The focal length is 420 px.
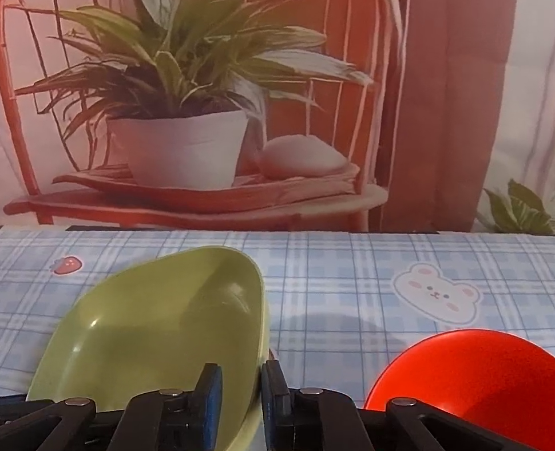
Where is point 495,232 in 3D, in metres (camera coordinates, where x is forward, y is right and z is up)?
(0.489, 0.274, -0.002)

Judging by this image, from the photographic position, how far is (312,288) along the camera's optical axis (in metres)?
0.304

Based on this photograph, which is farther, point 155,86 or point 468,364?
point 155,86

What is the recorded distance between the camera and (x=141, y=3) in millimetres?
342

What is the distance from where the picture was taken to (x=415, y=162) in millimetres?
448

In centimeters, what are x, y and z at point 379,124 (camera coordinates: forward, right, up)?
(42.3, 10.5, 10.4)

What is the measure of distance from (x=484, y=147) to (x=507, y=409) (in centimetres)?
31.8

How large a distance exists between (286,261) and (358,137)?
0.174 meters

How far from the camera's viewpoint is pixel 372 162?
17.76 inches

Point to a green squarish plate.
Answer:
[157,330]

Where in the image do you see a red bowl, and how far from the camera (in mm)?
(489, 399), 193 mm

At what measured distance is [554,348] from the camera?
0.801 feet

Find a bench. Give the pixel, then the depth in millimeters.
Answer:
[375,284], 306 millimeters

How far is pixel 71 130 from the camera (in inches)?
16.61

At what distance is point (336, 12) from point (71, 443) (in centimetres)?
37.8

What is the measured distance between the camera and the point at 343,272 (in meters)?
0.318

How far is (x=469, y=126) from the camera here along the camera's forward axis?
16.31 inches

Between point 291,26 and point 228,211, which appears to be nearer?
point 291,26

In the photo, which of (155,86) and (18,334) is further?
(155,86)

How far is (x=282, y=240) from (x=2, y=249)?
27.5cm
